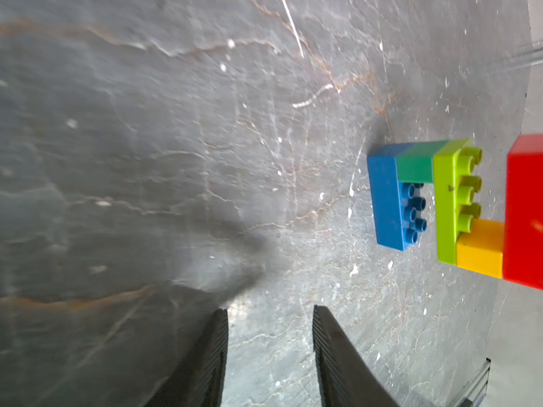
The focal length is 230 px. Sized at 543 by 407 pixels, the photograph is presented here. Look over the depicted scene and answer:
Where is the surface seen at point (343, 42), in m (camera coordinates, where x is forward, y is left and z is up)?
(0.126, -0.041, 0.086)

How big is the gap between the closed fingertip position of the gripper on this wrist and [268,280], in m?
0.019

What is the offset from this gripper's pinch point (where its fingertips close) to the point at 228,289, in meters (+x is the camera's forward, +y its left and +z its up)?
(0.002, 0.018, 0.013)

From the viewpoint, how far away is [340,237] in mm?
144

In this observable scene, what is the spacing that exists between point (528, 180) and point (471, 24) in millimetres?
274

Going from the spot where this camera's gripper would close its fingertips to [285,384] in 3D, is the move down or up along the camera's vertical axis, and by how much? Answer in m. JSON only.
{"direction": "down", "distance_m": 0.046}

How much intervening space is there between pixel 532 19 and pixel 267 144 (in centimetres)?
78.8

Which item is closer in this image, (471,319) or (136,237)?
(136,237)

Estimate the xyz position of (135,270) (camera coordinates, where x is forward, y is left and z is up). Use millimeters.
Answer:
(76, 45, -21)

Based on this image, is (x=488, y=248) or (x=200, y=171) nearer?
(x=200, y=171)

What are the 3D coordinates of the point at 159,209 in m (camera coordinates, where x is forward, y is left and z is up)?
(0.079, 0.039, -0.002)

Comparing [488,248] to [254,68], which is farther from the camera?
[488,248]

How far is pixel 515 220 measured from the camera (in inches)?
4.15

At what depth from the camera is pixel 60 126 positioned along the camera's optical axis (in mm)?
61

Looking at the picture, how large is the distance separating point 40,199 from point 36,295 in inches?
0.98

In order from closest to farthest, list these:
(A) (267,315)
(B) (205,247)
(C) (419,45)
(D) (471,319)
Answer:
(B) (205,247) < (A) (267,315) < (C) (419,45) < (D) (471,319)

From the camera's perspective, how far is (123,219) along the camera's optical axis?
0.073 meters

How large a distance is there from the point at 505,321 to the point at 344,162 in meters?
0.701

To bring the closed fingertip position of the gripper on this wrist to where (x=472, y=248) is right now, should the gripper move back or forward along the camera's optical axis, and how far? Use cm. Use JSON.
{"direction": "forward", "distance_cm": 2.6}

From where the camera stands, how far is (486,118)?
1.107ft

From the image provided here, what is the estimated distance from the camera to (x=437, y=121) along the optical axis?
0.221m

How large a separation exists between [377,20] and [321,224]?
12.9 centimetres

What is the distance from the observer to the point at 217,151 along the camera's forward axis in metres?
0.088

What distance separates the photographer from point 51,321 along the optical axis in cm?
6.5

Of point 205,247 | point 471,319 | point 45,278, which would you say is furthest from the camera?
point 471,319

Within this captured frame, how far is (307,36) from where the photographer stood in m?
0.110

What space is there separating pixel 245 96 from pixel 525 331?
78.3cm
